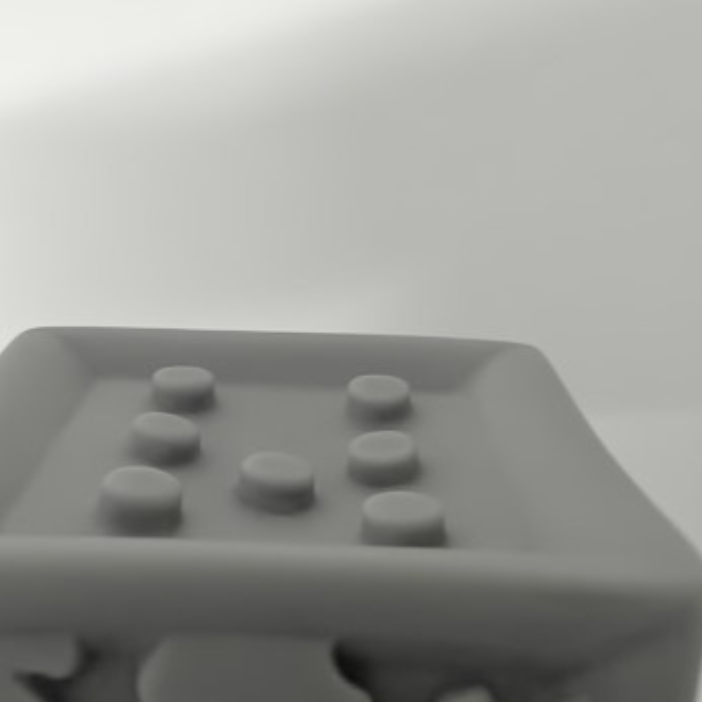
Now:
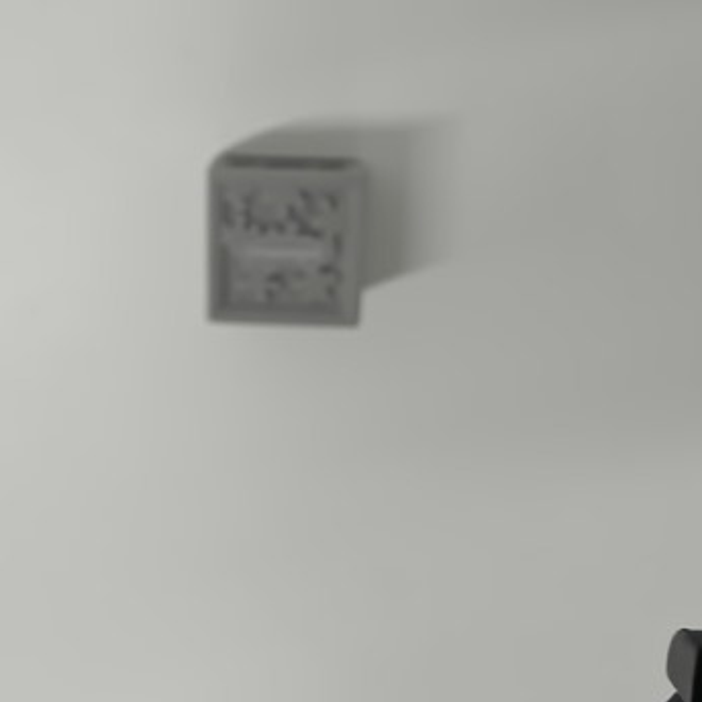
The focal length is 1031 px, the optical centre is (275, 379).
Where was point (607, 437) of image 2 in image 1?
out of view
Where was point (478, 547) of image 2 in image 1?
out of view
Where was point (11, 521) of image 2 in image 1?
out of view
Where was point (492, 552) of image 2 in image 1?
out of view
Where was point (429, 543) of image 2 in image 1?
out of view
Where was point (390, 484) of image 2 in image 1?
out of view
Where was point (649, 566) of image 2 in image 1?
out of view
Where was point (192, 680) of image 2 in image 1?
out of view
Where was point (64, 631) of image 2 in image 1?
out of view
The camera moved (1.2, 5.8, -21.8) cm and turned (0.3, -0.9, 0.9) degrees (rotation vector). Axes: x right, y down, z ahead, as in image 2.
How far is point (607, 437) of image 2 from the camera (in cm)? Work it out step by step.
Same point in image 1: out of view, so can't triangulate
Estimated depth ≈ 42.7 cm
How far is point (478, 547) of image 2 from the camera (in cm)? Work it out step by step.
Same point in image 1: out of view, so can't triangulate
Estimated depth ≈ 44.2 cm
